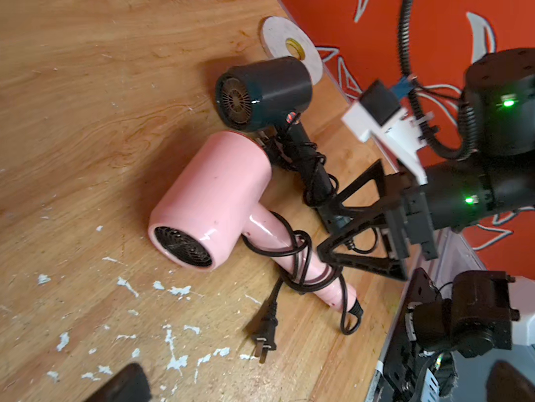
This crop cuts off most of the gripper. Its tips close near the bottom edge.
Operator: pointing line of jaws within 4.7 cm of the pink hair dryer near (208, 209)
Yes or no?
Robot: no
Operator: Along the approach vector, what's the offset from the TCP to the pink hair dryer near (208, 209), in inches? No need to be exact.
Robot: 7
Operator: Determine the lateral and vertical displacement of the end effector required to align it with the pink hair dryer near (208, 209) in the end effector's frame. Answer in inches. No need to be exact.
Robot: 3 left; 2 down
